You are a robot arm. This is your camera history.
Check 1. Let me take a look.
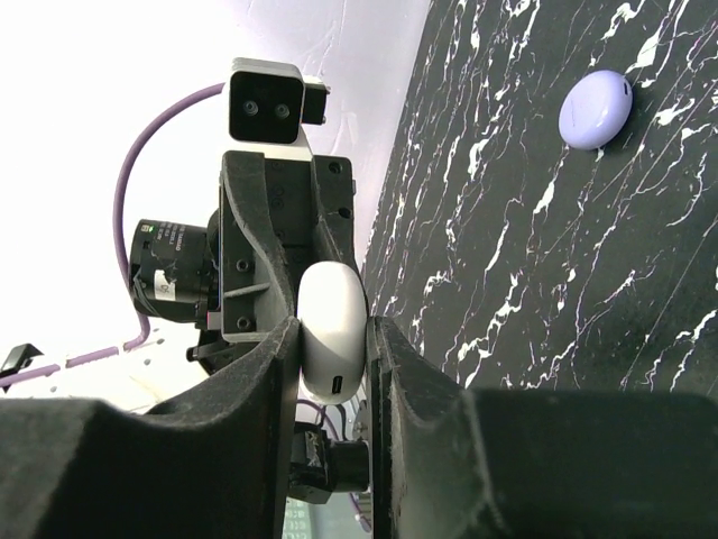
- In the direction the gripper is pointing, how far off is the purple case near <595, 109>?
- Approx. 17 cm.
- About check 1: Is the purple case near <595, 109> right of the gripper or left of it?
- Right.
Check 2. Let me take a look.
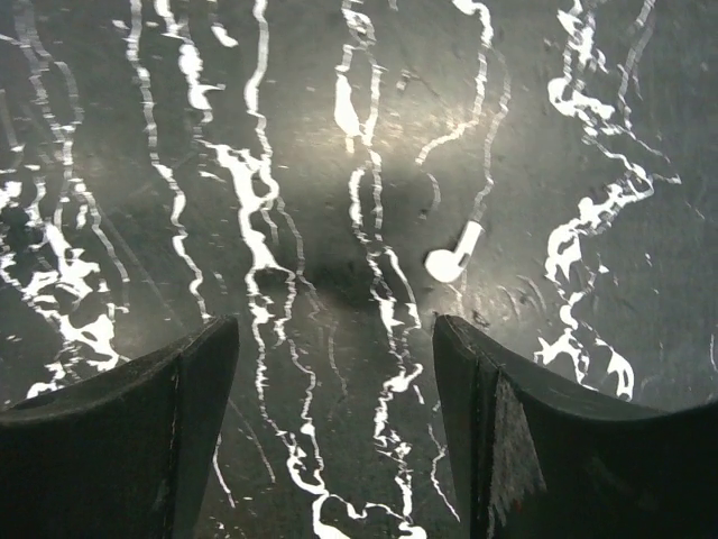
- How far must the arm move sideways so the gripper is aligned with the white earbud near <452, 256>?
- 5 cm to the right.
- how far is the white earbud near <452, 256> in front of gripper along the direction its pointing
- Approx. 6 cm.
